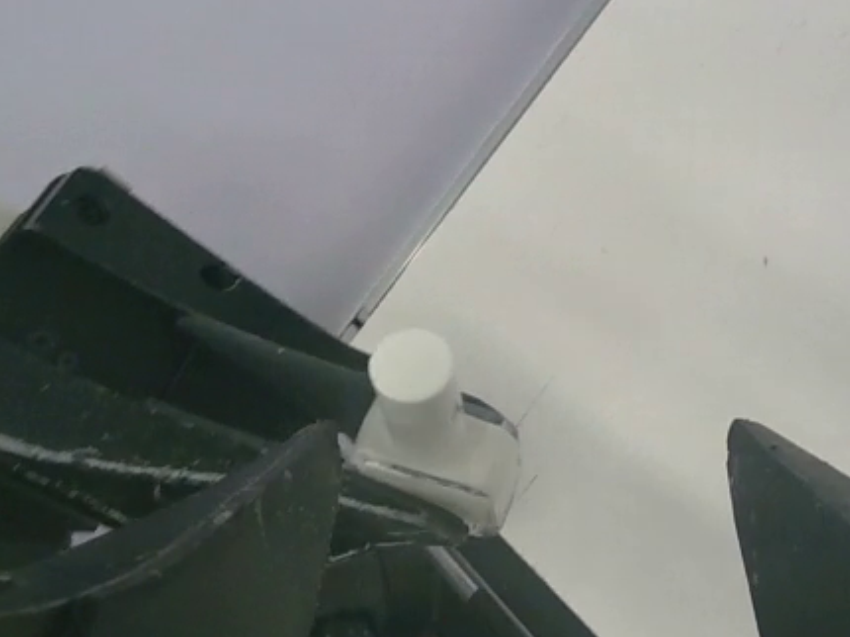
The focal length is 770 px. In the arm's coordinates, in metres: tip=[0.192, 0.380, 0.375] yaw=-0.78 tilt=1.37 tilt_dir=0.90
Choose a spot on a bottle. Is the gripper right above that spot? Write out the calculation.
Bottle: at (447, 450)
Where the gripper would land: (848, 630)
Offset right in the image ≈ -0.025 m
Offset up in the image ≈ 0.004 m
Image right, in the arm's axes = (cos(yaw), sin(yaw)) = (cos(-0.78), sin(-0.78)) = (0.711, -0.703)
Image up, in the arm's axes = (-sin(yaw), cos(yaw)) = (0.703, 0.711)
Move = offset right · image right + offset up · image up = -0.025 · (0.711, -0.703) + 0.004 · (0.703, 0.711) = (-0.015, 0.020) m
New position = tip + move = (0.192, 0.380) + (-0.015, 0.020) = (0.177, 0.400) m
Length of the move = √((-0.015)² + 0.020²) = 0.025 m
Lined up (within 0.02 m)? 0.025 ≥ 0.02, so no
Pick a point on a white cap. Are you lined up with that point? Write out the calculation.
White cap: at (412, 361)
Where the gripper would land: (848, 630)
Offset right in the image ≈ -0.022 m
Offset up in the image ≈ 0.016 m
Image right, in the arm's axes = (cos(yaw), sin(yaw)) = (cos(-0.78), sin(-0.78)) = (0.711, -0.703)
Image up, in the arm's axes = (-sin(yaw), cos(yaw)) = (0.703, 0.711)
Move = offset right · image right + offset up · image up = -0.022 · (0.711, -0.703) + 0.016 · (0.703, 0.711) = (-0.004, 0.027) m
New position = tip + move = (0.192, 0.380) + (-0.004, 0.027) = (0.188, 0.407) m
Length of the move = √((-0.004)² + 0.027²) = 0.027 m
Lined up (within 0.02 m)? 0.027 ≥ 0.02, so no
